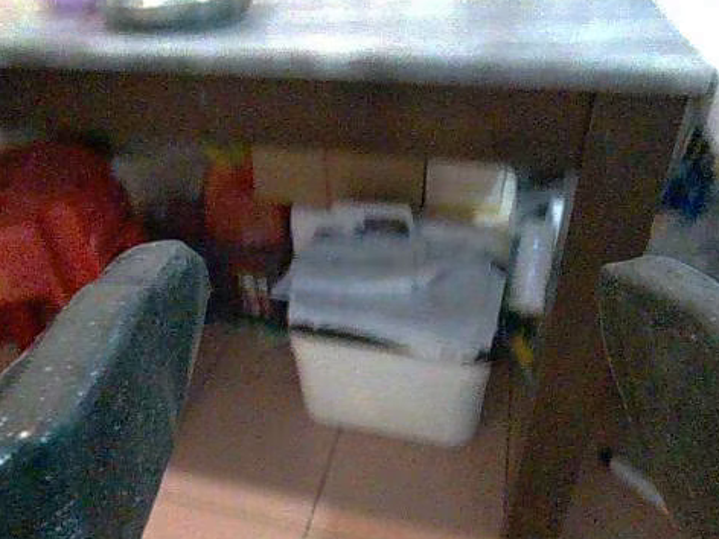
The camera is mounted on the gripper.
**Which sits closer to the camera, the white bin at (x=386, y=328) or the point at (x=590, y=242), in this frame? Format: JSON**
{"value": "point at (x=590, y=242)"}

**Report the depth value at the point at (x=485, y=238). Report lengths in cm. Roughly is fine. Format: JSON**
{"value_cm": 104}

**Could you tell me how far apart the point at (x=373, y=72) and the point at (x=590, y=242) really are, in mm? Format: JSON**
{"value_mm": 231}

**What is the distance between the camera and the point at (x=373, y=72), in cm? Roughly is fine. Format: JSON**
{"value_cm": 46}

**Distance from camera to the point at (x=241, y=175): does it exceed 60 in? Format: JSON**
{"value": false}

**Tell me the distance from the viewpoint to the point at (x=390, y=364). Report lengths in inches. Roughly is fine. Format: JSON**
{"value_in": 38}

